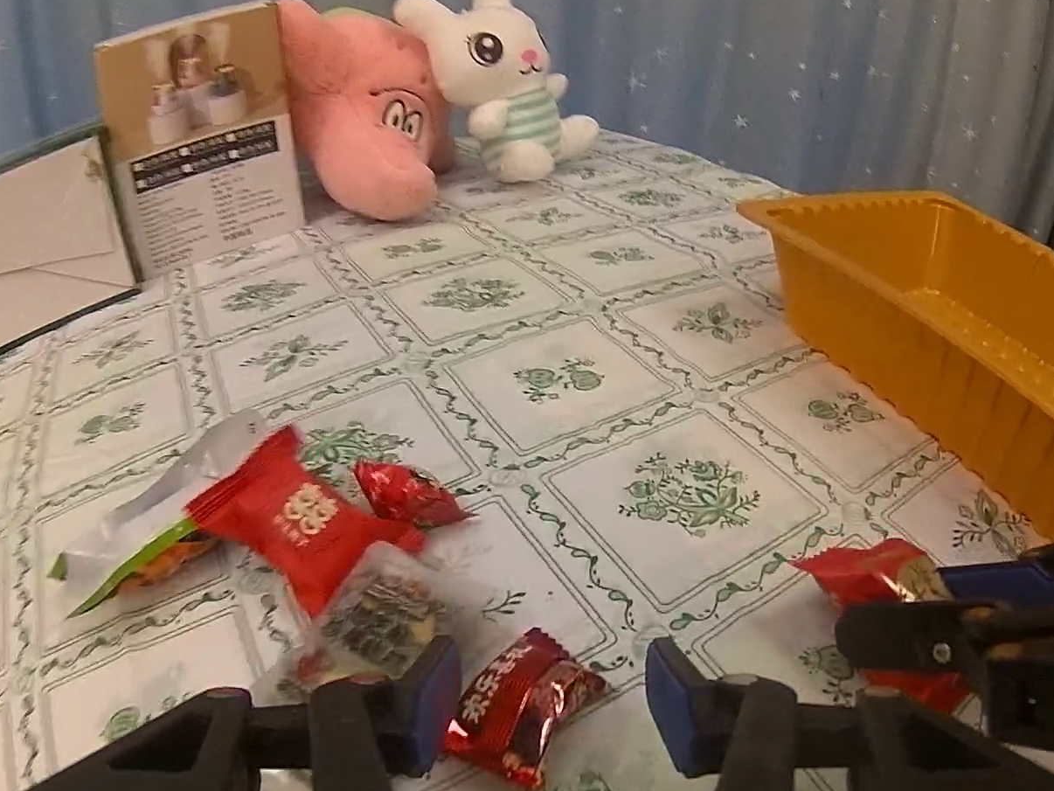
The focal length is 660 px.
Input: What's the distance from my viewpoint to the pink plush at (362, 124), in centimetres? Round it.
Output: It's about 41cm away.
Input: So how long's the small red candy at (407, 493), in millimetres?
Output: It comes to about 41mm.
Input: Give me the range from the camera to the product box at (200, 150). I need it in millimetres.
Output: Its depth is about 357mm.
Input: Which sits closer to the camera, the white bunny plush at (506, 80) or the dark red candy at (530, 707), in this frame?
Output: Pretty sure it's the dark red candy.
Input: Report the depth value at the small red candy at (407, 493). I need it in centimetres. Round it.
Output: The depth is 21cm.
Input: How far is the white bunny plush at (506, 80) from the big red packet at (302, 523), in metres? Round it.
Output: About 0.41m apart.
